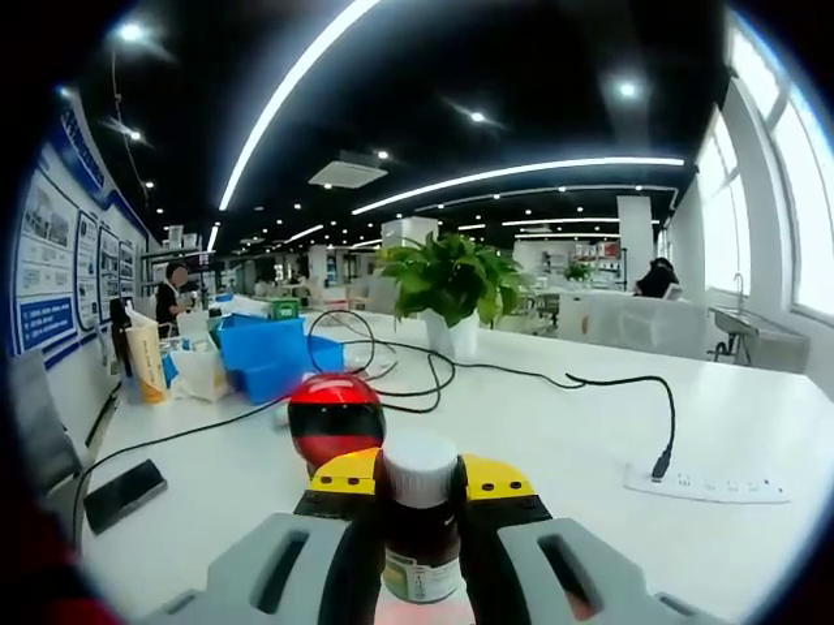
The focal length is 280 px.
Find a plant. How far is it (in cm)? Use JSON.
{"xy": [452, 276], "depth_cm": 60.2}
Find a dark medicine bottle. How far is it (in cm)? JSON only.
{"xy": [430, 520], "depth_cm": 8.3}
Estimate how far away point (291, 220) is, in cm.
506.1
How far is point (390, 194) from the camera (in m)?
4.648
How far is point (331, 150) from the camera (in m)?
3.115
